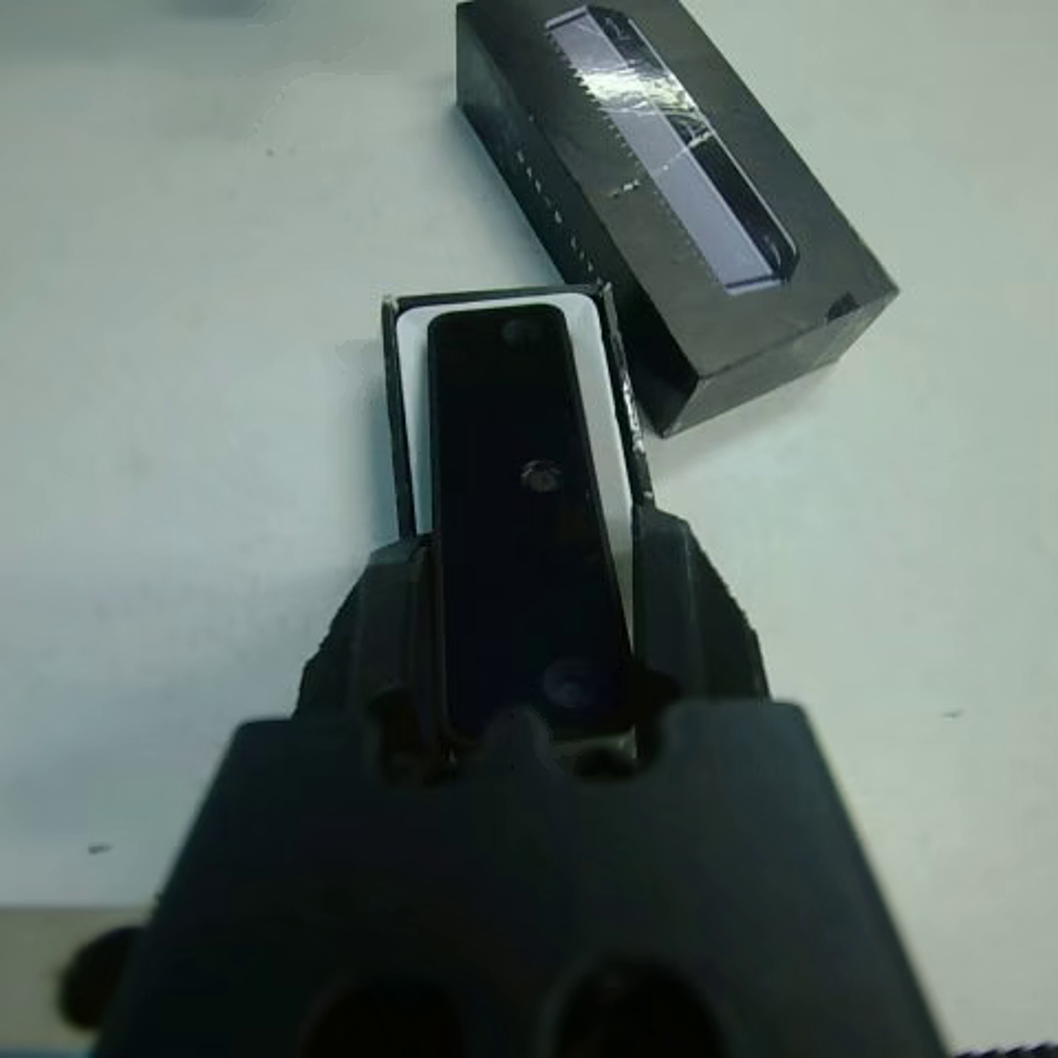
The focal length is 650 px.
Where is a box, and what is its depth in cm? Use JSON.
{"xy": [660, 188], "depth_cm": 13.8}
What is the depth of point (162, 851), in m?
0.12
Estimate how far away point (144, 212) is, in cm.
15.6
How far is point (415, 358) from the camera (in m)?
0.12
